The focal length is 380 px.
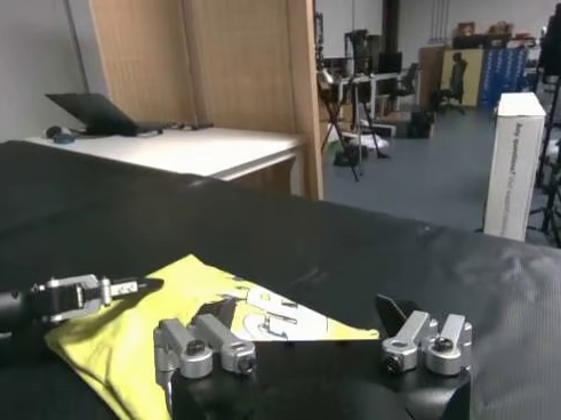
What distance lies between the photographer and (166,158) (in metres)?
1.216

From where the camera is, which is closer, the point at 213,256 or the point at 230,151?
the point at 213,256

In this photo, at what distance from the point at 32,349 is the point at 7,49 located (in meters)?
3.666

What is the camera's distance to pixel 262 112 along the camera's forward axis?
1.767m

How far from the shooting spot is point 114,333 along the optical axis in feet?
1.166

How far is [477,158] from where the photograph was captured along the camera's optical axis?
3.899 m

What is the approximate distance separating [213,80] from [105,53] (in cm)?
71.3

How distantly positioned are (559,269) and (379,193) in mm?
2713

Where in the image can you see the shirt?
(185, 318)

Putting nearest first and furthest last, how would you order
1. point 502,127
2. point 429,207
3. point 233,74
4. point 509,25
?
point 502,127
point 233,74
point 429,207
point 509,25

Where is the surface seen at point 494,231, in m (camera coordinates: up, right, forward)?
(-0.065, 0.657, 1.135)

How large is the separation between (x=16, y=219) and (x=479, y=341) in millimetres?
827

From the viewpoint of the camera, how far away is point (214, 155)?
1.207 meters

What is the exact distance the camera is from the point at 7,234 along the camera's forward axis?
26.93 inches

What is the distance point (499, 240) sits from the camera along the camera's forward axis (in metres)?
0.545

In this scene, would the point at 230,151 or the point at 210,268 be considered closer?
the point at 210,268

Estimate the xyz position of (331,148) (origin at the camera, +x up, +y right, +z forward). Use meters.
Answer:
(0.736, 0.623, 4.546)

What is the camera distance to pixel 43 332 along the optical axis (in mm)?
416
